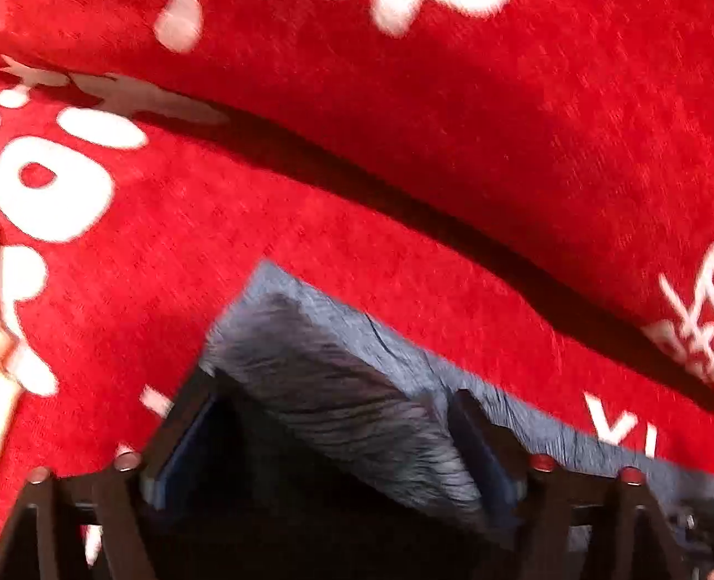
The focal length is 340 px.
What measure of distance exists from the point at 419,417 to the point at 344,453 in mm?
31

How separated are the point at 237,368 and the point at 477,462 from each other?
0.091 meters

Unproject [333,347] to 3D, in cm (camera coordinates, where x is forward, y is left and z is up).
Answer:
(12.9, 0.9, -2.2)

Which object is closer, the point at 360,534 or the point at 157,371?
the point at 360,534

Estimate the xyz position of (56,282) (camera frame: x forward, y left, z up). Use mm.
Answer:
(125, 156, 5)

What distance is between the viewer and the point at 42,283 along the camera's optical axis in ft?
0.398

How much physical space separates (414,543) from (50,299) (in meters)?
0.205

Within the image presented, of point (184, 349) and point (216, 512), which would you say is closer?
point (216, 512)

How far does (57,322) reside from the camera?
0.392ft

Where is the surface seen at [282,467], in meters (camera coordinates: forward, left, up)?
(0.113, 0.027, -0.067)

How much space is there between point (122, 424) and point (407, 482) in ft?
0.404

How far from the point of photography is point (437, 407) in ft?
0.414

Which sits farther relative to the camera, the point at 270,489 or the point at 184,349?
the point at 184,349

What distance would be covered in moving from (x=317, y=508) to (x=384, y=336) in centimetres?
7.3

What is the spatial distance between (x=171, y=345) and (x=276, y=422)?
0.196 feet

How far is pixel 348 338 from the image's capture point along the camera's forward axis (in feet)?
0.432

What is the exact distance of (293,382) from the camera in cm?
12.2

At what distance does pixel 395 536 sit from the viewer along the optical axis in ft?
0.343

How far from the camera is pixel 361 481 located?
4.43 inches

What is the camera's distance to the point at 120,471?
57mm

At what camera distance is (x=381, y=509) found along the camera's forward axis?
0.109m
